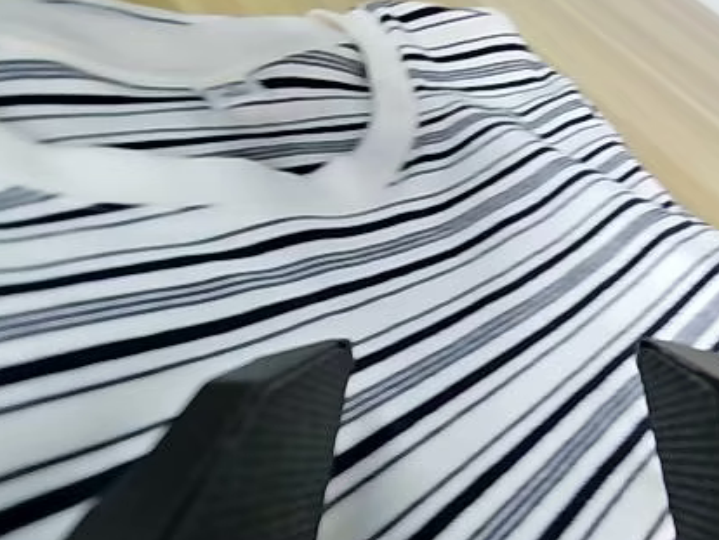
The estimated depth of the spot at pixel (384, 113) from the camera is 9.7 inches.
The spot at pixel (638, 252) has a depth from the camera of 8.6 inches.
Between the spot at pixel (134, 287) and the spot at pixel (605, 283), the one that comes first in depth is the spot at pixel (134, 287).
The distance from the camera to the spot at pixel (19, 58) comes out to 8.4 inches.
In this image, the depth of the spot at pixel (209, 231) is roughly 7.1 inches.
Relative to the camera, the spot at pixel (546, 414) sits at a depth of 6.3 inches.
